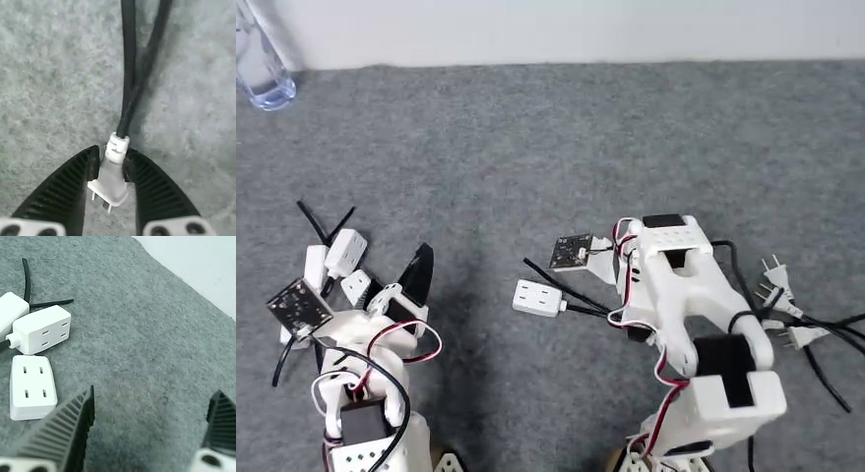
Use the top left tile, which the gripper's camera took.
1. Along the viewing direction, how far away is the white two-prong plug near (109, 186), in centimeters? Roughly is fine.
12
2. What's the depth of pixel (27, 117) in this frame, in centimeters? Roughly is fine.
13
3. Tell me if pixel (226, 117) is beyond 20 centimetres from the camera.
No.
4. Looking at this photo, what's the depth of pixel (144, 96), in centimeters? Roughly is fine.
11
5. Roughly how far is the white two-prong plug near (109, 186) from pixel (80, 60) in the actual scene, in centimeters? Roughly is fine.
7
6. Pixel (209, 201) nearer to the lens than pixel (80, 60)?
No.
